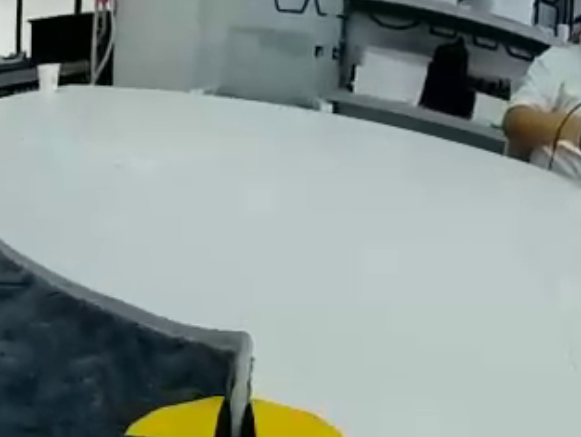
Going straight from the surface at column 167, row 173 to the surface at column 266, row 13 covers 244 centimeters.
The surface at column 546, row 207 appears at a camera distance of 53 centimeters.
The surface at column 251, row 75 sits 194 centimeters from the camera.
Of the surface at column 507, row 255 and the surface at column 177, row 60, the one sitting further away is the surface at column 177, row 60.
The depth of the surface at column 266, row 13 is 244 centimeters.
The real-world distance between the surface at column 546, row 207 and the surface at column 212, row 77 is approximately 240 centimeters.
The z-distance from the camera to the surface at column 167, row 173 is 41 centimeters.
The estimated depth of the surface at column 212, row 77 from the camera is 253 centimeters.
